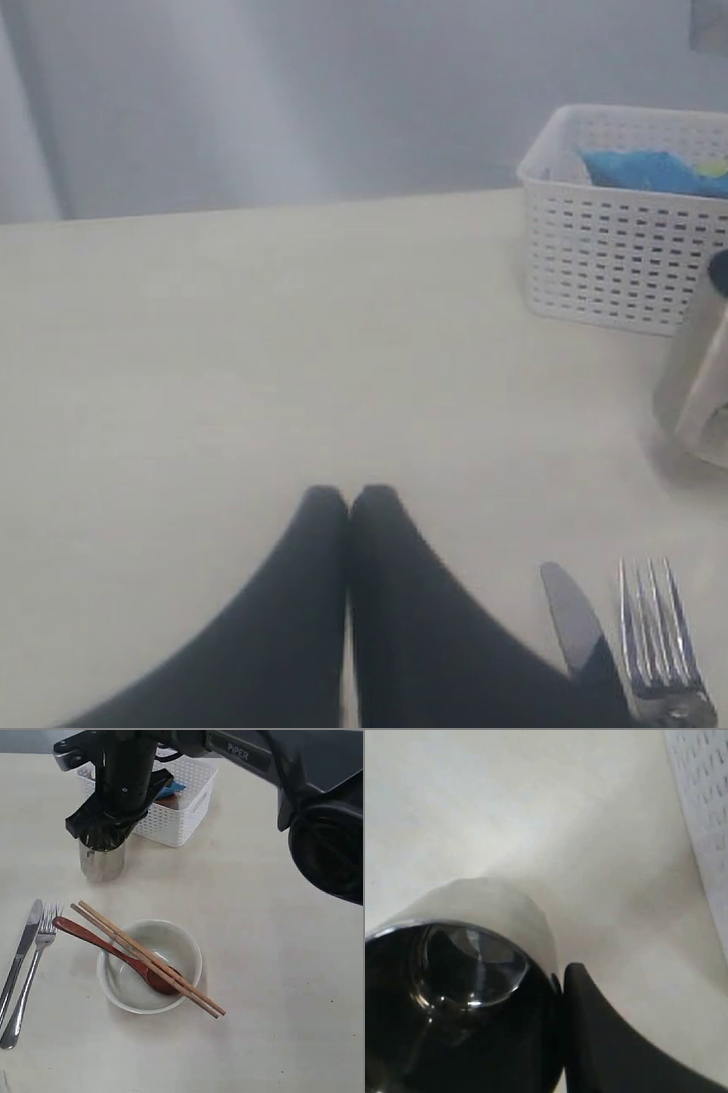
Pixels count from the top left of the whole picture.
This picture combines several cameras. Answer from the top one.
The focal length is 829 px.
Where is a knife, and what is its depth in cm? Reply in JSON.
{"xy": [567, 612], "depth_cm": 32.8}
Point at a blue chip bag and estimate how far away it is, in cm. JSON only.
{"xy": [662, 173], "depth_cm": 50.0}
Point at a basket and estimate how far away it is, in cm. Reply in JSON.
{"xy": [628, 229], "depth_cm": 45.8}
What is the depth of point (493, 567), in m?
0.354
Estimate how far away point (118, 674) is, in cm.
32.3
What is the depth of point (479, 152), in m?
0.794
